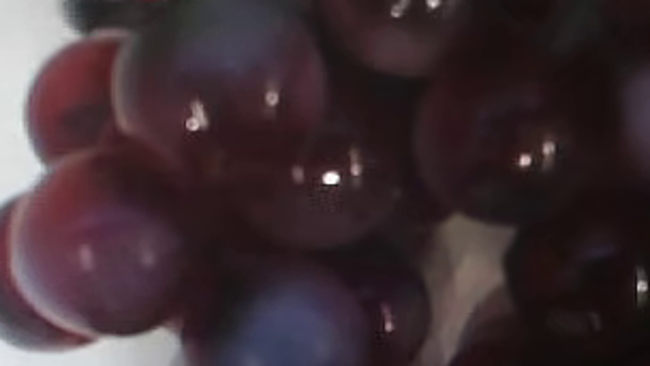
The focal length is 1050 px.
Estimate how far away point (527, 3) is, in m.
0.10
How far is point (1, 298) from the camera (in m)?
0.11
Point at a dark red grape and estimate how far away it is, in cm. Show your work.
Position in the image: (107, 257)
Endpoints: (75, 154), (125, 333)
Size in pixels = sqrt((125 - 75)^2 + (333 - 154)^2) = 186 px
Real size ≈ 1.7 cm
Depth = focal length * real size / size in pixels = 1050 * 1.7 / 186 = 9.6 cm
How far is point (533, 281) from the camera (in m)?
0.11
